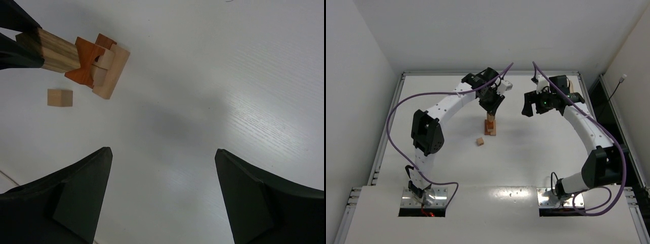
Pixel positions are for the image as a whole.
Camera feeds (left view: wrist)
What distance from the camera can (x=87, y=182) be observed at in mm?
104

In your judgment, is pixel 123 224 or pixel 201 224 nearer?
pixel 201 224

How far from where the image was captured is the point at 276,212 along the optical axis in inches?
2.68

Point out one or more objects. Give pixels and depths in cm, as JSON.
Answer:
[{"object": "loose tan cube", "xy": [60, 98], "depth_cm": 34.3}, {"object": "tan wooden bar", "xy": [55, 51], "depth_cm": 21.2}]

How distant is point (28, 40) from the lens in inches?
7.76

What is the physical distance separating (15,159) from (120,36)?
341 mm

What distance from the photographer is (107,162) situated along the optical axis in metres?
0.140

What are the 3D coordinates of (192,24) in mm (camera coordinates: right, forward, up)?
(42, 308, 155)

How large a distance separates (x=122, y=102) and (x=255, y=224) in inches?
11.75

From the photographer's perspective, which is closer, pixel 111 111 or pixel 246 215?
pixel 246 215

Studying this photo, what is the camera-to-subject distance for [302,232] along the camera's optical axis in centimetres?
5.8

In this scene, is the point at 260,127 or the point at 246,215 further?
the point at 260,127

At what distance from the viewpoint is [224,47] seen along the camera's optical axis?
30.1 centimetres

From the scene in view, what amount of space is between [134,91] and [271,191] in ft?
0.970

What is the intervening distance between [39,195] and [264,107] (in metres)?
0.304

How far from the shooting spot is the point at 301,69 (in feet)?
0.920

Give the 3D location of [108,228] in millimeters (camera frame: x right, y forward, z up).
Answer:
(-110, 382, -201)

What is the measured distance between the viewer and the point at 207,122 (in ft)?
1.045
